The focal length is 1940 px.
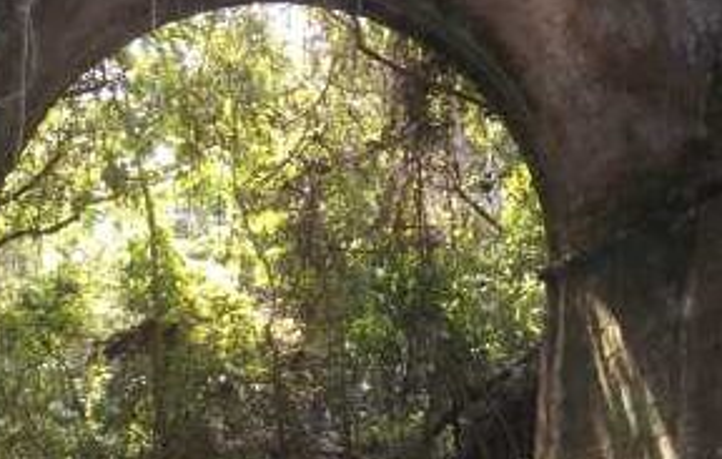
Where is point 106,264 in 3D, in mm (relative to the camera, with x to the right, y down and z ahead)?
(-2540, 347, 19582)

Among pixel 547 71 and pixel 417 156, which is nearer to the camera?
pixel 547 71

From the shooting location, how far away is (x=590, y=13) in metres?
10.8

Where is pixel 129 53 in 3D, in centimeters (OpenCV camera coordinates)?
(-166, -125, 1391)

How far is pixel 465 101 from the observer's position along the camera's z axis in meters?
14.0

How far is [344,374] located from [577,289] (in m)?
5.99

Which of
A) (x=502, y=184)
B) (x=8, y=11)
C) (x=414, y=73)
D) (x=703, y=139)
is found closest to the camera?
(x=8, y=11)

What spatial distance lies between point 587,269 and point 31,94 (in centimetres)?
367

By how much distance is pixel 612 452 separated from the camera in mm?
11548

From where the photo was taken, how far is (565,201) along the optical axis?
489 inches

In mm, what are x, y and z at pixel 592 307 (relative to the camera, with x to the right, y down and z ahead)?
(1439, 482, 12042)

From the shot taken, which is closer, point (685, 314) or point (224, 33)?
point (685, 314)

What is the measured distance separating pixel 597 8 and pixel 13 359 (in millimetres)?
9108

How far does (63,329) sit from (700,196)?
973cm

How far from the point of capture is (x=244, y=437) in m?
18.2

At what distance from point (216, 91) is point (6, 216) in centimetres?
269

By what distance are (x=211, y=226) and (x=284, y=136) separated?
3263mm

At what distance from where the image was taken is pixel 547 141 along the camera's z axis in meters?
12.3

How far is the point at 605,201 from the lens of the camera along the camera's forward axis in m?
11.7

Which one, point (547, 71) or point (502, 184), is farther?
point (502, 184)

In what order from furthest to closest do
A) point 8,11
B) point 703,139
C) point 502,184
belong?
1. point 502,184
2. point 703,139
3. point 8,11

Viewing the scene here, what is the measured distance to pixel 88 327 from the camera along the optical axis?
1907 centimetres

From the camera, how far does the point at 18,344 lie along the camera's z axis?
18.2 metres
